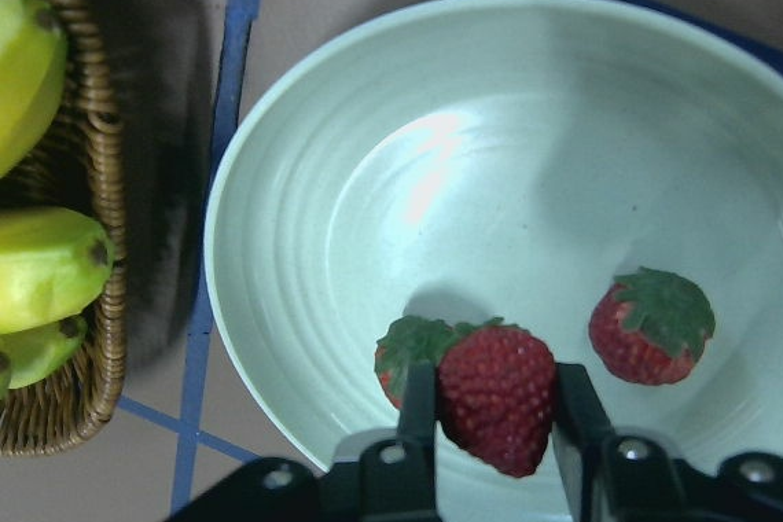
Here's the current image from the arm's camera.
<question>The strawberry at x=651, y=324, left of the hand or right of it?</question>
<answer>Pretty sure it's right.</answer>
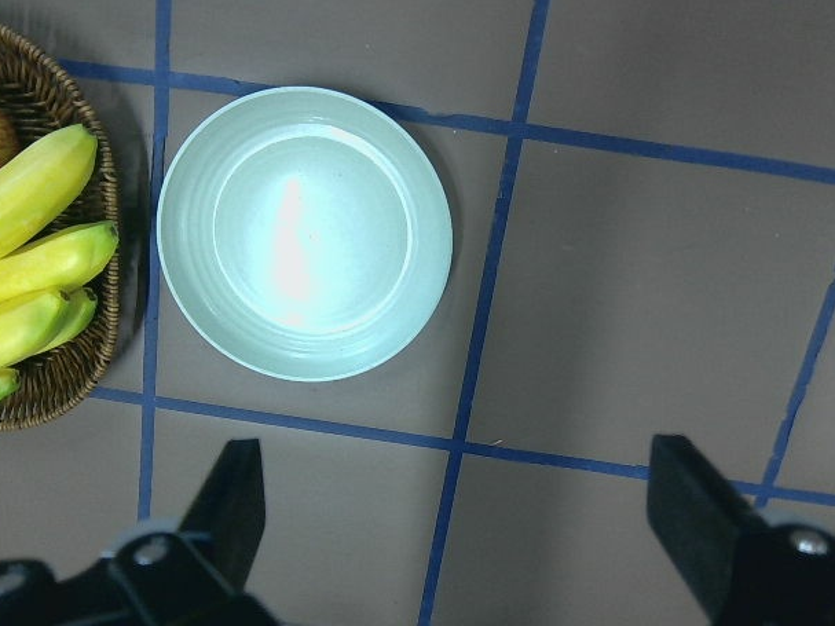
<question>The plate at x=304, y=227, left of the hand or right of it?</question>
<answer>Pretty sure it's left.</answer>
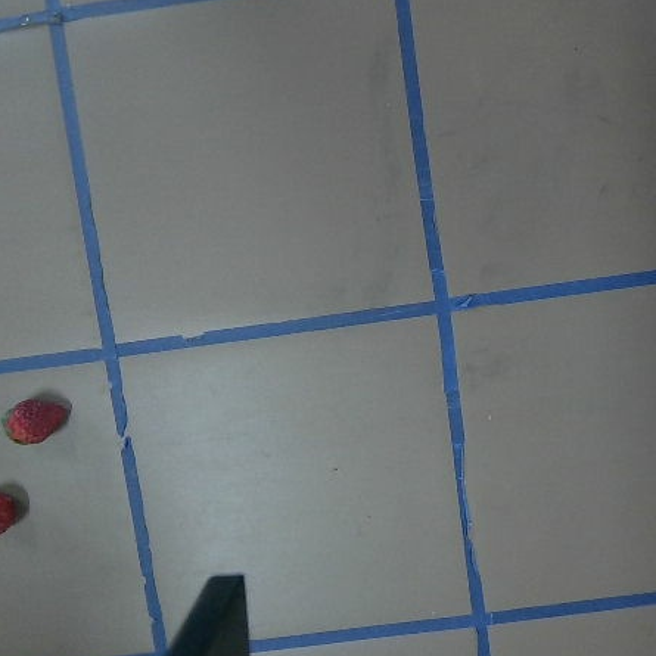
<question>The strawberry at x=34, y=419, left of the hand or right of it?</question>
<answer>Pretty sure it's left.</answer>
